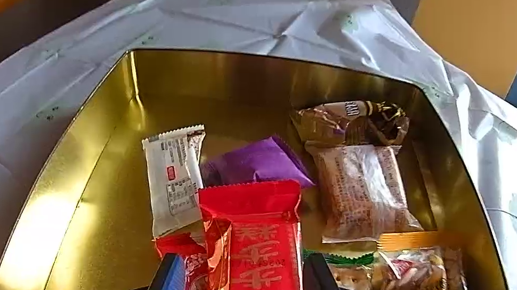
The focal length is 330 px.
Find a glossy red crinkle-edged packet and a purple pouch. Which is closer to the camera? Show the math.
Glossy red crinkle-edged packet: at (258, 281), depth ≈ 15.2 cm
Purple pouch: at (258, 164), depth ≈ 21.2 cm
Comparison: 15.2 < 21.2
Closer to the camera: glossy red crinkle-edged packet
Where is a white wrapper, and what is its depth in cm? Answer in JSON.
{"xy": [173, 177], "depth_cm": 21.8}
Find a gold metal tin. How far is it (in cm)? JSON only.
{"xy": [80, 169], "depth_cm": 21.3}
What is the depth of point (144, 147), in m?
0.246
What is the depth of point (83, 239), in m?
0.195
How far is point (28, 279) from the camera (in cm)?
15.1
